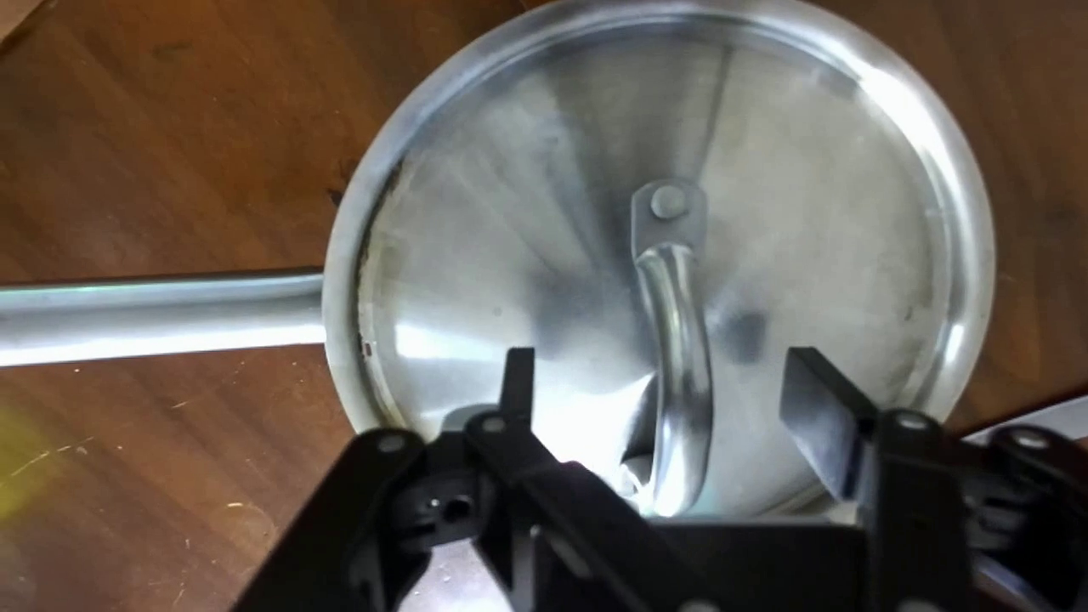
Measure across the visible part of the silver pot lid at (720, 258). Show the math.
Actual span ≈ 16.8 cm
Opposite edges: (359, 258), (992, 258)
Span in the image = 992 − 359 = 633 px
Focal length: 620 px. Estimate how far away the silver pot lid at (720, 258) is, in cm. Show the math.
Depth = focal length × actual span / span in the image = 620 × 16.8 / 633 = 16.5 cm
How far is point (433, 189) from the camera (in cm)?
16.4
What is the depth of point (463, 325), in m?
0.178
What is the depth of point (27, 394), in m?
0.293
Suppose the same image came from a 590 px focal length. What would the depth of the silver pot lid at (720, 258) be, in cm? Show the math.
Depth = focal length × actual span / span in the image = 590 × 16.8 / 633 = 15.7 cm
